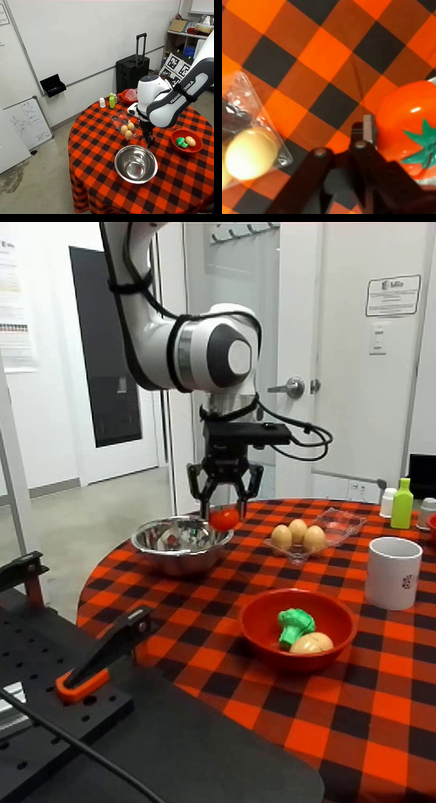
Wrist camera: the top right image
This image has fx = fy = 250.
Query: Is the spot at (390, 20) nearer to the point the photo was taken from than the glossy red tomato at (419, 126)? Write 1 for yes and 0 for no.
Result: 0
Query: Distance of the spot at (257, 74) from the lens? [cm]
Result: 27.6 cm.
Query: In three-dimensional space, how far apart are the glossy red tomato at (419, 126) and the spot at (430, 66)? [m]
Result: 0.144 m.
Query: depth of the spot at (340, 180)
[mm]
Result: 116 mm.
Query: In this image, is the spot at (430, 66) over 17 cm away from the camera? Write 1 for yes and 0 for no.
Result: 1
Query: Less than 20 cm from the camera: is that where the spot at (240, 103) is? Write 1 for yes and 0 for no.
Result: 0
